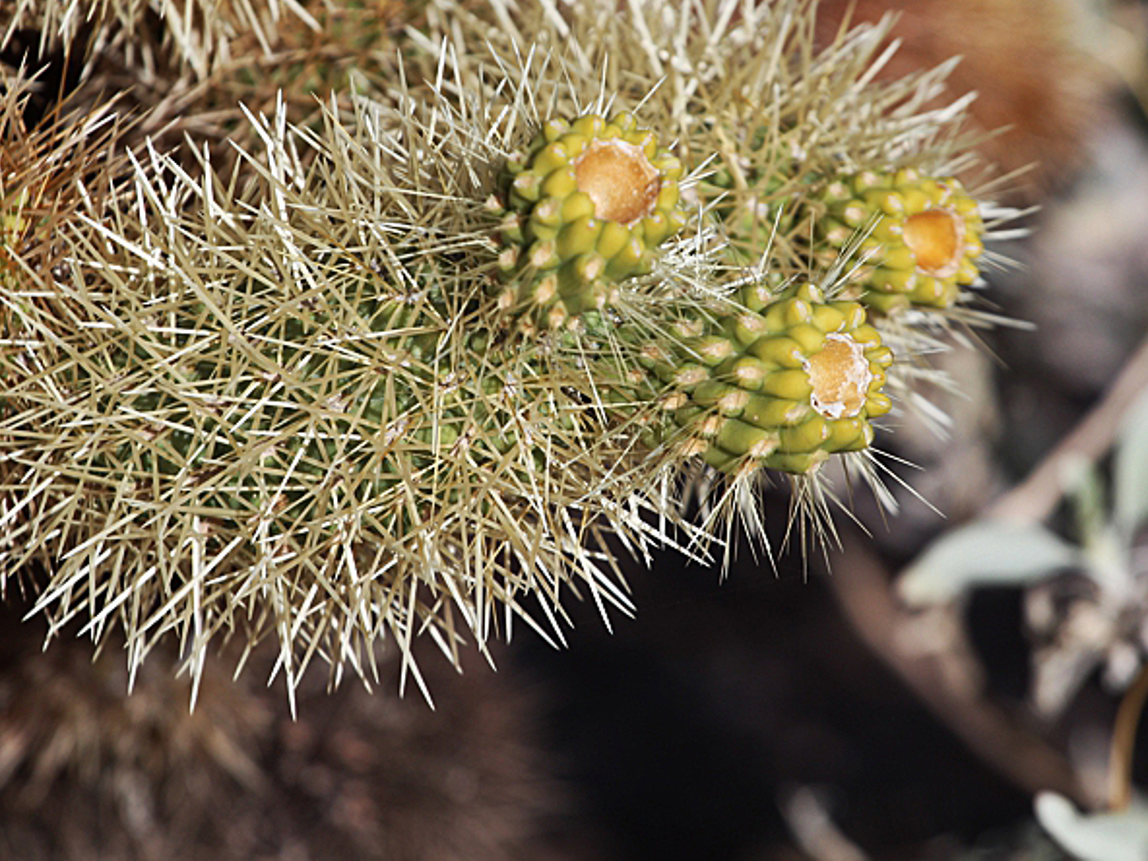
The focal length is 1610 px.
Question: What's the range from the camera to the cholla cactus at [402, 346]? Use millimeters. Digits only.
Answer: 196

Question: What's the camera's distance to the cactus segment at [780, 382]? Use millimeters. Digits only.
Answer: 181

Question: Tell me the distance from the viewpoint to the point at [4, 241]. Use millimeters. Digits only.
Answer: 208

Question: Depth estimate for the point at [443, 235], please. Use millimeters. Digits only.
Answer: 200

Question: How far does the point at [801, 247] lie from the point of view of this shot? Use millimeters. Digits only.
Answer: 222

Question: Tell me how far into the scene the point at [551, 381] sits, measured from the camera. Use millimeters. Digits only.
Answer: 195

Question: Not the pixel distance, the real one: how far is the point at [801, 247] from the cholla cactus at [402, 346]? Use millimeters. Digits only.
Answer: 60

